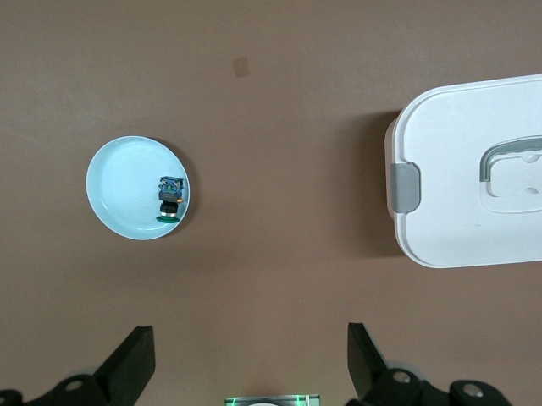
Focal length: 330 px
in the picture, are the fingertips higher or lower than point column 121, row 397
higher
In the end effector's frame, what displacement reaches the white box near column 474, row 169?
right by 26.2 centimetres, then up by 8.7 centimetres, then forward by 25.4 centimetres
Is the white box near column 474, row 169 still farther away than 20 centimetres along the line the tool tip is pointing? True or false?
true
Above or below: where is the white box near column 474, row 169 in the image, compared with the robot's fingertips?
above
